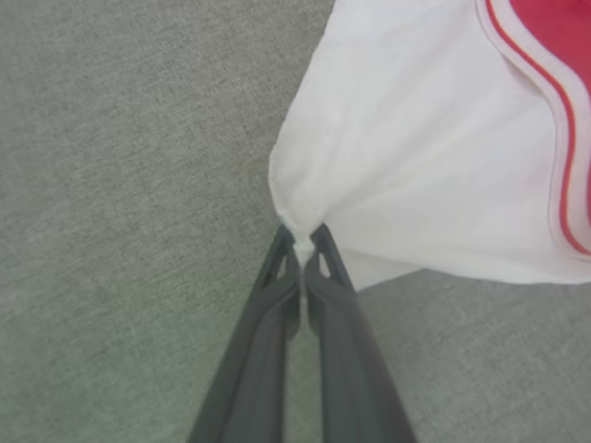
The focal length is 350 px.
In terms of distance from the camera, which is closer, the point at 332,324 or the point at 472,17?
the point at 332,324

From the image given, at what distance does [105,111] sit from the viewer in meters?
0.143

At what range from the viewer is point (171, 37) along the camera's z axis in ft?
0.482

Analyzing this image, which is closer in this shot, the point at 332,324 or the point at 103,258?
the point at 332,324

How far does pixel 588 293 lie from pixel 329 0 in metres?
0.164

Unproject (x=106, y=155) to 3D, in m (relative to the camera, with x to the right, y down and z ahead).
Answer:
(-0.074, -0.026, 0.140)

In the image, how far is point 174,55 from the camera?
0.477 feet

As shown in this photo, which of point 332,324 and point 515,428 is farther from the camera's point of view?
point 515,428

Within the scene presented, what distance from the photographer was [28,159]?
0.464 feet

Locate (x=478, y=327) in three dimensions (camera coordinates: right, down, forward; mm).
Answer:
(70, 41, 130)

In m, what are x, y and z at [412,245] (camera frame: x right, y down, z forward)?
(0.045, 0.009, 0.131)

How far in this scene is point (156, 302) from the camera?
0.132m

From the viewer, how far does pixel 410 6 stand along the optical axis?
143mm

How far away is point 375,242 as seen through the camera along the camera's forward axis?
0.130 meters

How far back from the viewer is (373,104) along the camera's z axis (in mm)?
133

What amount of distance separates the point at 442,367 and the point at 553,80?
0.131 meters

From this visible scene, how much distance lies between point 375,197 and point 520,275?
66 mm

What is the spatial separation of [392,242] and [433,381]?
54 mm

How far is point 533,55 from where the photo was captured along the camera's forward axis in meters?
0.142

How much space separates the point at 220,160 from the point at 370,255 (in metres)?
0.069

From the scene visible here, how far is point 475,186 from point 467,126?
25 mm
